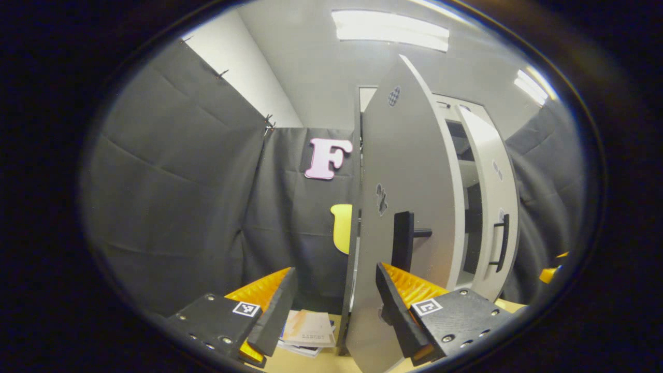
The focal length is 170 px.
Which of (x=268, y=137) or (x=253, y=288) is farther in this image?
(x=268, y=137)

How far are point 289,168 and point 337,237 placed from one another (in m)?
0.51

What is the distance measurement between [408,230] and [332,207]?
0.71 m

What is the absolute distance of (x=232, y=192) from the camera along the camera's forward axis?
0.76 metres

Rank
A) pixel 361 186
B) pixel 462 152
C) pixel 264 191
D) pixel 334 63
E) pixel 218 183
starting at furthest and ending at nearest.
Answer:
1. pixel 334 63
2. pixel 264 191
3. pixel 218 183
4. pixel 462 152
5. pixel 361 186

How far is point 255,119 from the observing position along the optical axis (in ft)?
3.06

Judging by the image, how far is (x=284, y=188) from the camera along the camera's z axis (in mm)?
891

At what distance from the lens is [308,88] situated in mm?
1870

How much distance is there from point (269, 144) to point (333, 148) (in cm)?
42.5

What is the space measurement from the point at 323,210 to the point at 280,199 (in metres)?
0.24

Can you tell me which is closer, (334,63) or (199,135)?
(199,135)

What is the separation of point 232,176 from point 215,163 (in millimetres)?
135

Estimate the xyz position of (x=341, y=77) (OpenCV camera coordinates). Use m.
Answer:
(0.108, -1.595, 1.644)

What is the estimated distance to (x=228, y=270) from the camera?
62.4cm

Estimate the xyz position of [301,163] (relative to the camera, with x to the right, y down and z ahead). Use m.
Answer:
(-0.179, -0.168, 0.942)

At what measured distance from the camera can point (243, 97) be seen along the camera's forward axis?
78.8 cm

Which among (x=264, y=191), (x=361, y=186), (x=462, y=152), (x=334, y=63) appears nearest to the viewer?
(x=361, y=186)

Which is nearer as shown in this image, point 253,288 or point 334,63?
point 253,288

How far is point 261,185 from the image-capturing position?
0.90m

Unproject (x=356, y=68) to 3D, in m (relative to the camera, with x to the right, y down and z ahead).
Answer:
(0.289, -1.631, 1.468)

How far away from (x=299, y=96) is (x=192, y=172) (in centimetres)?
208.4

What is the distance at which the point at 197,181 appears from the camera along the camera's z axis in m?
0.55

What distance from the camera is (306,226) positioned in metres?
0.82
